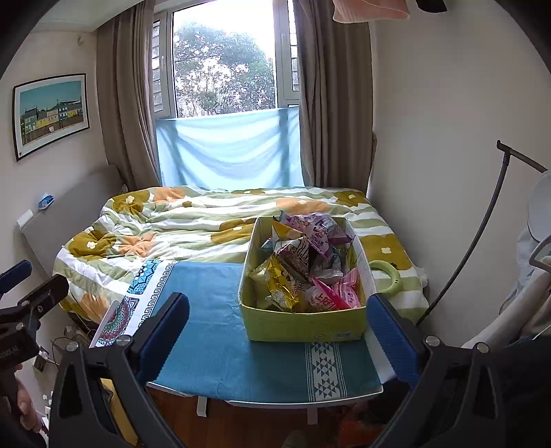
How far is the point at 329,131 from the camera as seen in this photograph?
1.296 metres

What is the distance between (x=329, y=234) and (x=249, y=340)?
10.70 inches

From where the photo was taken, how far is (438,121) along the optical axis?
56.5 cm

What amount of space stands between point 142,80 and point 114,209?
1.033 meters

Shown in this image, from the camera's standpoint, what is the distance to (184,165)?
1.519 m

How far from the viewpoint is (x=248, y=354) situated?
361 mm

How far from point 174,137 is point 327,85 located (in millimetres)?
1182

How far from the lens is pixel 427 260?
2.524 ft

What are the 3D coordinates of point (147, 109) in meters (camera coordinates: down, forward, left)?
(-0.953, 1.175, 0.968)

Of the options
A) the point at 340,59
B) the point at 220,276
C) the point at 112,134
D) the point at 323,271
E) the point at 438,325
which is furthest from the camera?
the point at 112,134

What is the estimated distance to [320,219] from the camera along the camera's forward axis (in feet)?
1.434

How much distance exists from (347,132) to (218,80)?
3.421ft

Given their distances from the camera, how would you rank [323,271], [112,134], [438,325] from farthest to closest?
[112,134], [438,325], [323,271]

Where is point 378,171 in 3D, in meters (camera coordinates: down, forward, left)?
(-0.444, 1.303, -0.710)

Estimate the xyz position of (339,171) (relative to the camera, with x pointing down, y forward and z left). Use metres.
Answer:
(-0.471, 1.464, -0.466)

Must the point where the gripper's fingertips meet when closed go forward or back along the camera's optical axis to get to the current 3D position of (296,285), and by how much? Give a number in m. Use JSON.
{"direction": "forward", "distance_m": 0.205}

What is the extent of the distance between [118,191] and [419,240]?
6.678ft

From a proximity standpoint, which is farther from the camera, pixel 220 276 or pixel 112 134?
pixel 112 134

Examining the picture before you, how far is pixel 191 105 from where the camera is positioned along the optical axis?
52.33 inches

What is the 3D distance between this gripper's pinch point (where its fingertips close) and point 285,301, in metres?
0.193

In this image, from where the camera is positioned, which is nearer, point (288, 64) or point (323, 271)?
point (323, 271)

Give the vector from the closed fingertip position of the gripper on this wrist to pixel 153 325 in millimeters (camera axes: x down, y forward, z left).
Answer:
(6, -48, 59)

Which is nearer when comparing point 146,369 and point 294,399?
point 146,369

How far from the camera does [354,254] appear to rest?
0.450m

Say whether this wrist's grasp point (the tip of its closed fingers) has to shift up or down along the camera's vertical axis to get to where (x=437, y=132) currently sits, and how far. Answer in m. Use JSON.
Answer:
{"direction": "up", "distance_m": 0.457}

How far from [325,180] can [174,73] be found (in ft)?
4.938

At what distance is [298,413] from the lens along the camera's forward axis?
696mm
